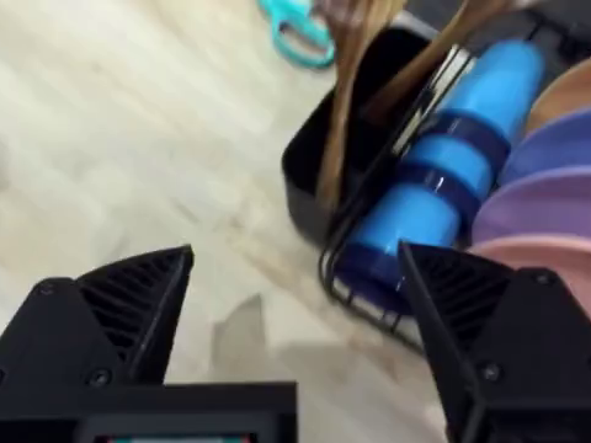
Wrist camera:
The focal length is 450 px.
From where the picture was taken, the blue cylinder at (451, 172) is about 33 cm away.
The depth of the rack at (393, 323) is 39 cm.
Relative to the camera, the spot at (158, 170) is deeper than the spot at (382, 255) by 10 cm.
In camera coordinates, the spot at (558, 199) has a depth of 31 cm.
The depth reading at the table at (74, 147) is 42 cm.
